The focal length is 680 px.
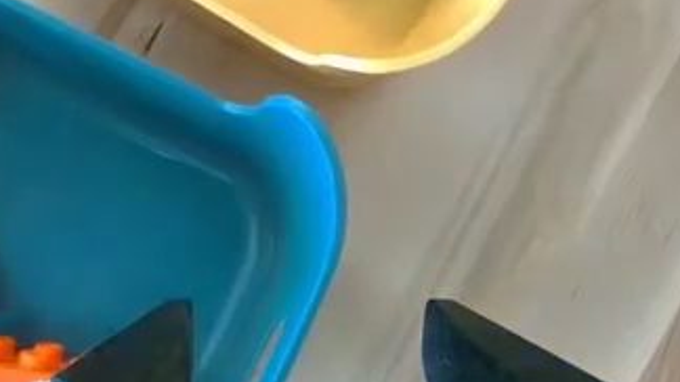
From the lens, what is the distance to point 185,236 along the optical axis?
231 mm

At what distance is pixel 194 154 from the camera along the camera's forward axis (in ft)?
0.763

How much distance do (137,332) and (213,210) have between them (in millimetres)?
148

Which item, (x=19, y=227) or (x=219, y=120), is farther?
(x=19, y=227)

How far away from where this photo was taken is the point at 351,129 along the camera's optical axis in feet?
0.811

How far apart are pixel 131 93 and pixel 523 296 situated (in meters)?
0.153

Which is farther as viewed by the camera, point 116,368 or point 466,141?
point 466,141

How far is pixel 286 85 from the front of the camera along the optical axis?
244 mm

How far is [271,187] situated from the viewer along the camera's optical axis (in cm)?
22.3

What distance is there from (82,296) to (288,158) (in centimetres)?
9.3

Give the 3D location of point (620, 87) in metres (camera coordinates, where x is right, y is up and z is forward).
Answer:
(0.101, 0.038, 0.263)

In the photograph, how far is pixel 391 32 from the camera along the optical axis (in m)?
0.250

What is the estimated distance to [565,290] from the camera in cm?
25.2

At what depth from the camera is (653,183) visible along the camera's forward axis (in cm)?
26.1

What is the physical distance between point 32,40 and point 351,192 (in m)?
0.118

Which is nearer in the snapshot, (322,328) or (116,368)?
(116,368)

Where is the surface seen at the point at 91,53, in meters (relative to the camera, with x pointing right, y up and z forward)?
(-0.074, 0.041, 0.195)

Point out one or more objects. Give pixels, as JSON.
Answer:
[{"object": "blue-grey bin", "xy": [284, 179]}]
